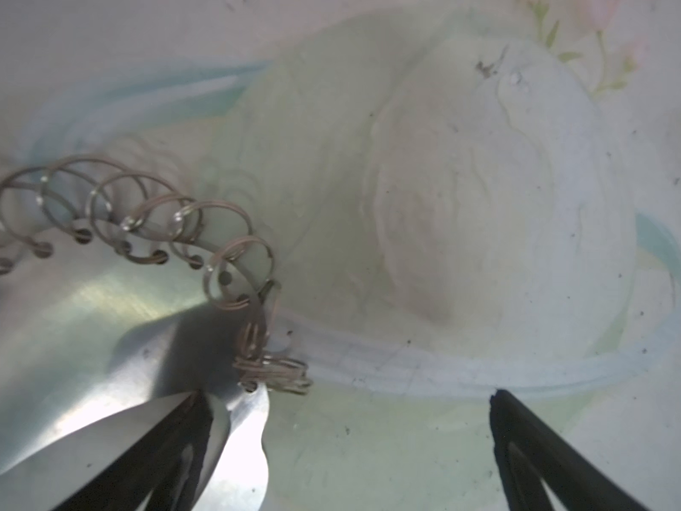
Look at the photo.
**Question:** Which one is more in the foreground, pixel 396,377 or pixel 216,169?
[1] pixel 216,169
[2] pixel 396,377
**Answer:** 1

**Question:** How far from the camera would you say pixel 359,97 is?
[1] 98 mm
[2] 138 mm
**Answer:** 1

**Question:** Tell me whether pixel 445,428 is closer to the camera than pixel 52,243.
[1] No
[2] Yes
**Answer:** 1

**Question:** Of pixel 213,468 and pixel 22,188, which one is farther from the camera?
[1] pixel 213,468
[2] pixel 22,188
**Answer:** 1

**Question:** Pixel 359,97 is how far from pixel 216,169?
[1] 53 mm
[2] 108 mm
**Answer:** 1

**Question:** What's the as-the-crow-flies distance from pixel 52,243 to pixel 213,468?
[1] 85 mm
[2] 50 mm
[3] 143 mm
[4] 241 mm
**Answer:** 1

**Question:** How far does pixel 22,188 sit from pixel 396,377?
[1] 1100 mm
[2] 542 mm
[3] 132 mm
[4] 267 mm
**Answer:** 3

